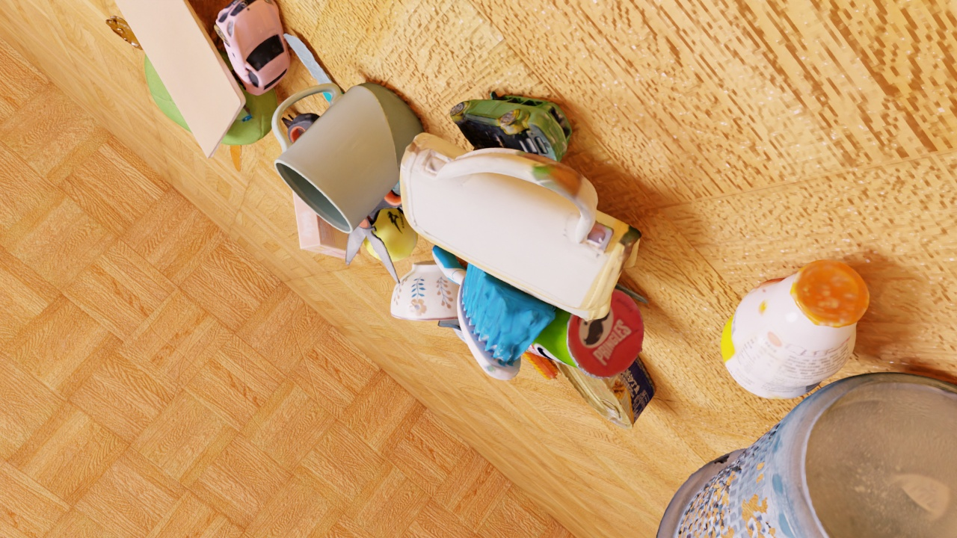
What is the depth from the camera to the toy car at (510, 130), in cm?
44.5
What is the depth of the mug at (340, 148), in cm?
57.3
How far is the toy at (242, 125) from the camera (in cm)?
78.9
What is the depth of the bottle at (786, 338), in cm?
38.0
